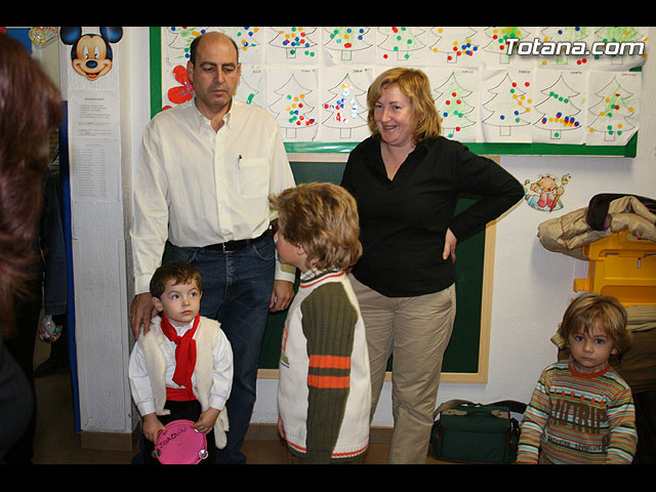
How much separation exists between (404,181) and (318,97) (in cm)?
83

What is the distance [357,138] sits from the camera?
2625mm

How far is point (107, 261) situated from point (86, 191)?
34 cm

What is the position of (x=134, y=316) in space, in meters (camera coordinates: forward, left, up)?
(2.12, 0.75, -0.27)

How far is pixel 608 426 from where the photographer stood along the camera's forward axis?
1954mm

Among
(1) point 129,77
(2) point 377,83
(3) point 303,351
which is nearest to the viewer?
(3) point 303,351

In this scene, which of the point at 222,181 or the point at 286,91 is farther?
the point at 286,91

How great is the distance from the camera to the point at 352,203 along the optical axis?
1616 mm

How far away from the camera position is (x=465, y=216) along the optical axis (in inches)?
84.0

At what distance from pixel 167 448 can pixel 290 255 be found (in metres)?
0.86

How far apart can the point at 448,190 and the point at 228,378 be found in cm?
109

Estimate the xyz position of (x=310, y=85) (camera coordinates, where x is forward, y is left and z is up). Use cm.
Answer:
(259, 9, 76)

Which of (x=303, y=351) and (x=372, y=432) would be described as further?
(x=372, y=432)

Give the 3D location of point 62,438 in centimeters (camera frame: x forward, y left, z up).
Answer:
(277, 135, -98)

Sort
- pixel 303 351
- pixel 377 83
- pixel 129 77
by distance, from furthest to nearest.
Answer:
pixel 129 77, pixel 377 83, pixel 303 351

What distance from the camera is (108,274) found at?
258 cm

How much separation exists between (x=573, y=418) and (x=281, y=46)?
6.61 feet

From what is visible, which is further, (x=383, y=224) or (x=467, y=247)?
(x=467, y=247)

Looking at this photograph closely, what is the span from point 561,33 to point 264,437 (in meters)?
2.46

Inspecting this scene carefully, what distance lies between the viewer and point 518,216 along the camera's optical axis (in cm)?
270

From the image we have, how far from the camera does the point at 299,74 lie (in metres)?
2.58

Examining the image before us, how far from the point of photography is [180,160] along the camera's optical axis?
217cm

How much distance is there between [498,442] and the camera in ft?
8.46
